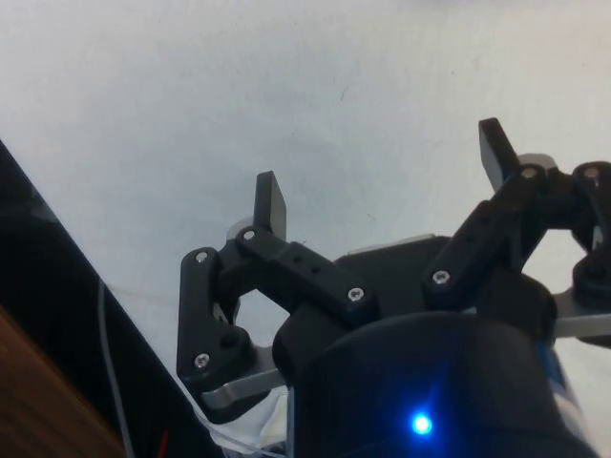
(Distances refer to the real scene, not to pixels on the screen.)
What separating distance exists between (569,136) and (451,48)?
124 millimetres

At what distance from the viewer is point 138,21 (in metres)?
0.43

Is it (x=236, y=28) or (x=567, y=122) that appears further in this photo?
(x=567, y=122)

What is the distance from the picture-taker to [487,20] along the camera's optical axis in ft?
1.31

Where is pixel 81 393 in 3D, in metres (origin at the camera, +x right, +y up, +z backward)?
(-0.356, -0.243, -0.923)

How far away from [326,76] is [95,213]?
0.28m

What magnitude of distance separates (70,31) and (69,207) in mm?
189

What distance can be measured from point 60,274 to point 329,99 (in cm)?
104.3

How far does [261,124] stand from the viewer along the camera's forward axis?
0.48 meters

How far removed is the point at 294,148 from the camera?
1.610 feet

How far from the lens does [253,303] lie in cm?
64.6

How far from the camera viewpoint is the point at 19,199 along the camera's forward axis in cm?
149.5

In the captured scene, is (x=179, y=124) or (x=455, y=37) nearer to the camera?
(x=455, y=37)

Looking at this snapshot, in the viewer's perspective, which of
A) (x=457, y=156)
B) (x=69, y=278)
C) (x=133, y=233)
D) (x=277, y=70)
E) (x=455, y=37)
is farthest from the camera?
(x=69, y=278)

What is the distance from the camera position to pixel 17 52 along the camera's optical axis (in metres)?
0.45

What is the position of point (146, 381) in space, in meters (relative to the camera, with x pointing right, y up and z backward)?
(-0.316, -0.279, -1.146)

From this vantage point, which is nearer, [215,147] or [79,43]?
[79,43]

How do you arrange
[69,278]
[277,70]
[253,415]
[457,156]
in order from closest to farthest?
[277,70] → [457,156] → [253,415] → [69,278]

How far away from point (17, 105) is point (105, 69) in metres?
0.09

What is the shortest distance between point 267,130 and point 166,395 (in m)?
0.83

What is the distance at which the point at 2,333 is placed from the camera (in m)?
0.80

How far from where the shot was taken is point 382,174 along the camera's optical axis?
50.1 centimetres

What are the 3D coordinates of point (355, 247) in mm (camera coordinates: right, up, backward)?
(47, -8, -566)
